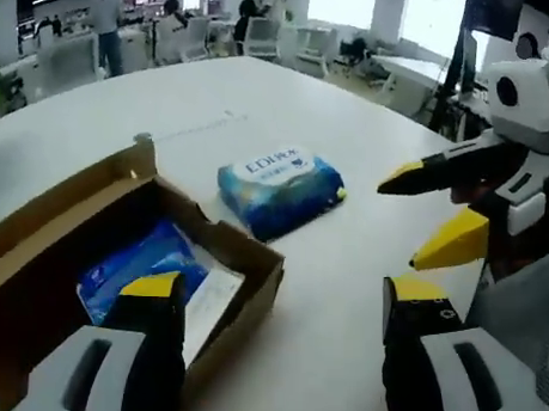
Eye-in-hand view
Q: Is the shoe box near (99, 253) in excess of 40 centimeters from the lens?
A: nope
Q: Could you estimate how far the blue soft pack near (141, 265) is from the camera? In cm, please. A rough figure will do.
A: 19 centimeters
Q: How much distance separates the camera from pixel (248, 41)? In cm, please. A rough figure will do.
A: 262 centimeters
